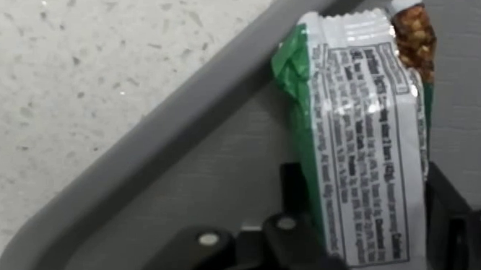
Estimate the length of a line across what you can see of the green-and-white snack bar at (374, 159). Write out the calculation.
Actual size: about 3.5 cm
Endpoints: (305, 179), (427, 144)
Apparent size = sqrt((427 - 305)^2 + (179 - 144)^2) = 127 px
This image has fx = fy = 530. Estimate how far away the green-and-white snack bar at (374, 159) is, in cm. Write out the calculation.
Depth = focal length * actual size / apparent size = 530 * 3.5 / 127 = 14.6 cm
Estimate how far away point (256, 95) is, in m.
0.184
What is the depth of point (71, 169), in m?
0.190
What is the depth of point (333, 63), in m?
0.152
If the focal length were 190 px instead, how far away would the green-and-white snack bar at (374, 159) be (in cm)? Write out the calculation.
Depth = focal length * actual size / apparent size = 190 * 3.5 / 127 = 5.2 cm
